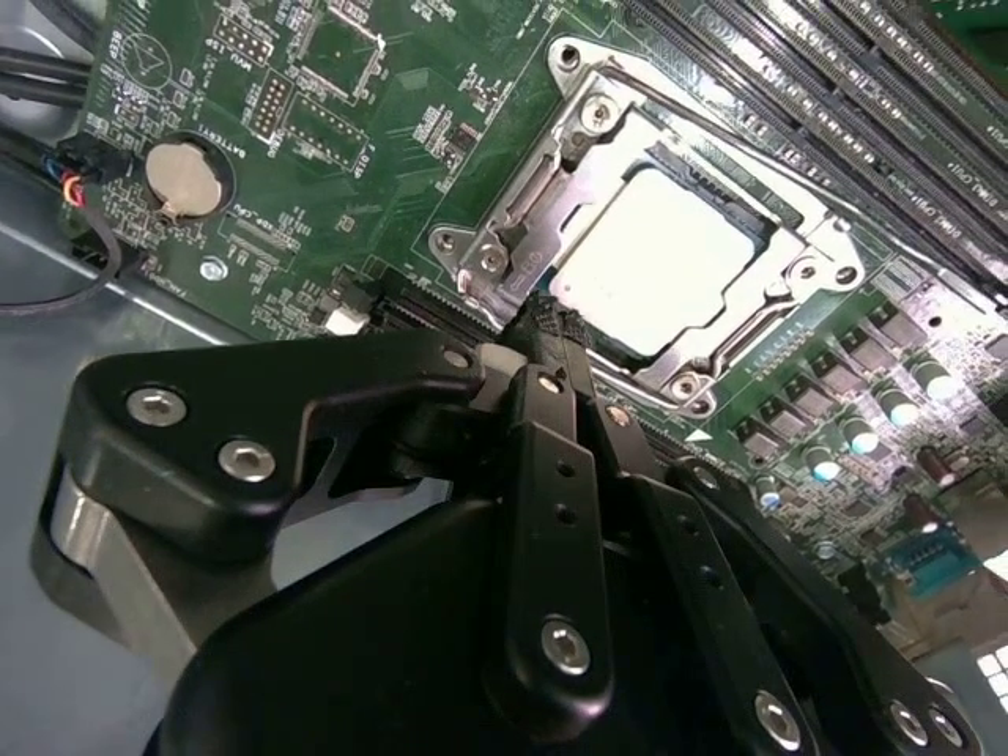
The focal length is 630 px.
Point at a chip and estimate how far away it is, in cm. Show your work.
Pixel: (654, 260)
Edges: (605, 333), (703, 202)
Size in pixels = sqrt((703 - 605)^2 + (333 - 202)^2) = 164 px
Physical size: about 4.3 cm
Depth = focal length * physical size / size in pixels = 630 * 4.3 / 164 = 16.5 cm
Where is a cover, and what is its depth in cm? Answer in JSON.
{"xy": [545, 213], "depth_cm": 15.8}
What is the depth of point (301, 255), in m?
0.178
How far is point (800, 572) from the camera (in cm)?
10.0
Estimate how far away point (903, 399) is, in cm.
18.2
